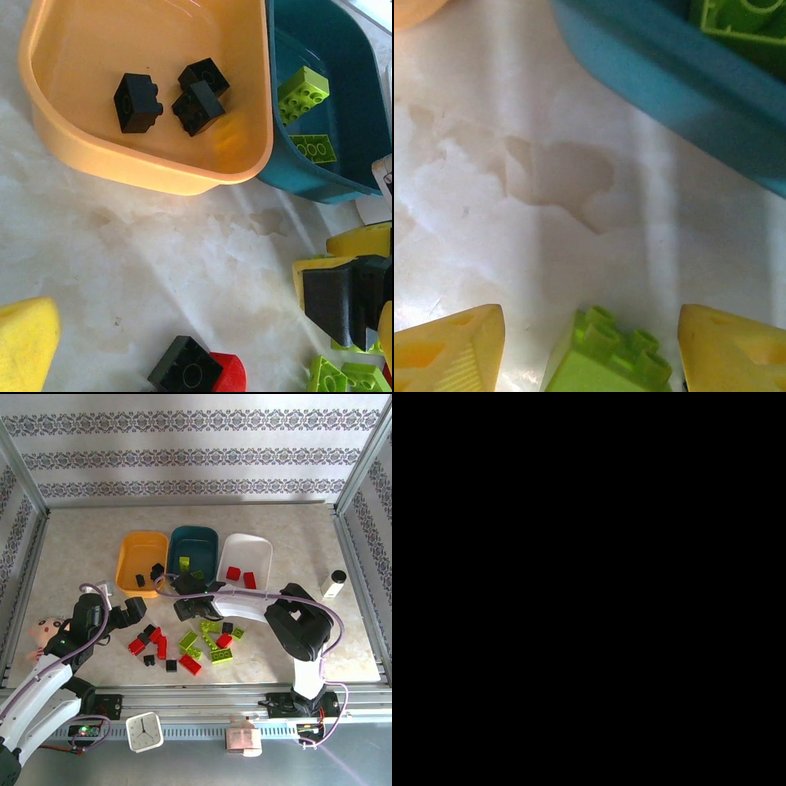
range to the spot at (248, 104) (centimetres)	26.1
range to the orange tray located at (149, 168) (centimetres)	18.8
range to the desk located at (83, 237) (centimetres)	21.2
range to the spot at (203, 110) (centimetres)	25.4
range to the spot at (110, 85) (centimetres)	25.6
